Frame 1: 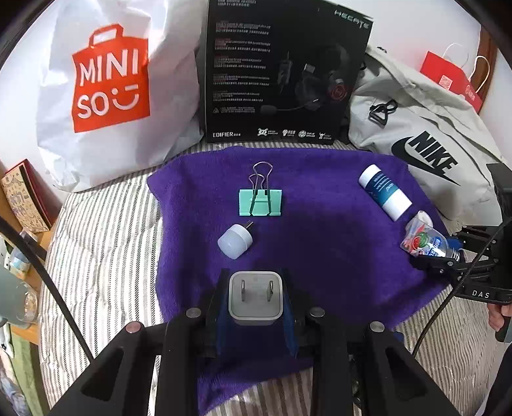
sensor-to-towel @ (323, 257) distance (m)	0.18
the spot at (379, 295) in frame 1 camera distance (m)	0.16
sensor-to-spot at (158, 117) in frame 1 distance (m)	0.18
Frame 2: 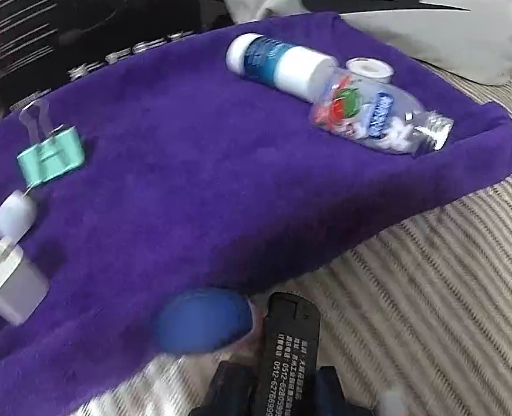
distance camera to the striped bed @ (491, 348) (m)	0.13
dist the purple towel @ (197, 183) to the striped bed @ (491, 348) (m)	0.17
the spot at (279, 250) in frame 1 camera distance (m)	0.18
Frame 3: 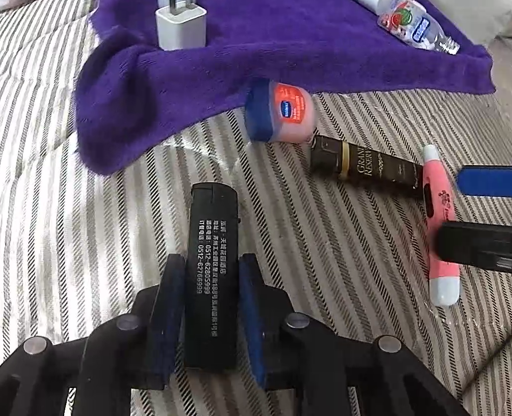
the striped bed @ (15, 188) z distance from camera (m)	0.13
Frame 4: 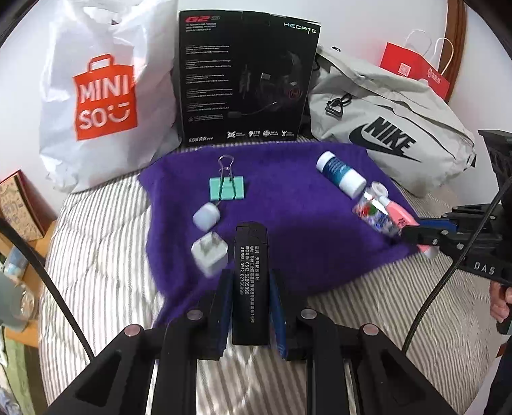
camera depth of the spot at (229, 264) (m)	0.20
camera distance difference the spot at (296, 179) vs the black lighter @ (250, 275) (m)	0.18
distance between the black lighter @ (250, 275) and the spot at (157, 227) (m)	0.12
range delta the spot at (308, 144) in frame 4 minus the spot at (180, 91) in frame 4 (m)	0.06
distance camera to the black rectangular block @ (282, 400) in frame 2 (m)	0.10
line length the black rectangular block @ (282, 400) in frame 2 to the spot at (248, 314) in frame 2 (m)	0.03
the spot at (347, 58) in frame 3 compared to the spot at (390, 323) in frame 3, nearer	spot at (390, 323) in frame 3
